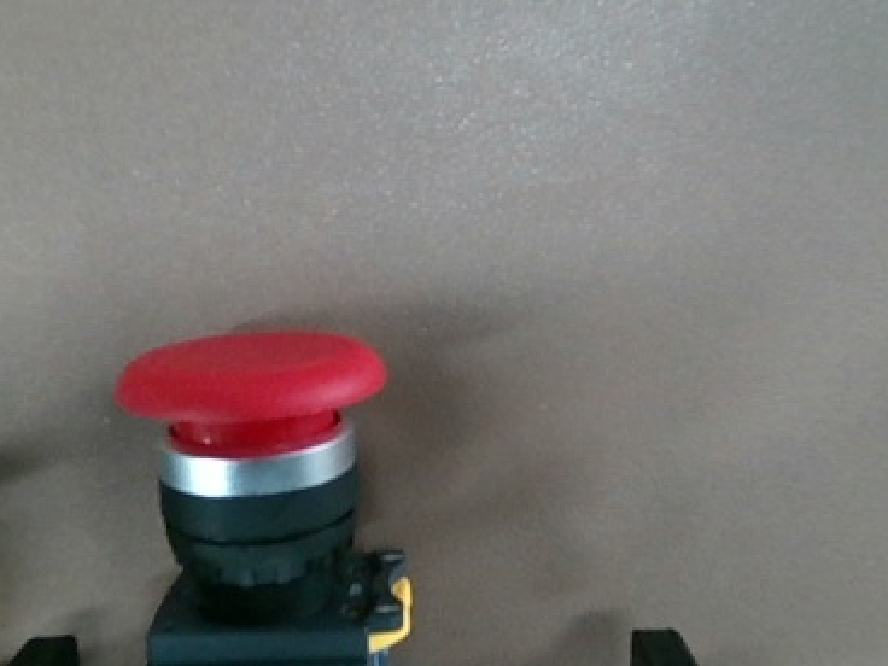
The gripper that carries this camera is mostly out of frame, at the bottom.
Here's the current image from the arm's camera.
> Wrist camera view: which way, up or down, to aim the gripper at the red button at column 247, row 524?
Up.
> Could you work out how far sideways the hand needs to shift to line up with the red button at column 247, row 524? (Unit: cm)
Left 1.4 cm.
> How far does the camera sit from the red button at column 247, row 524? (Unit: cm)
13.2 cm.
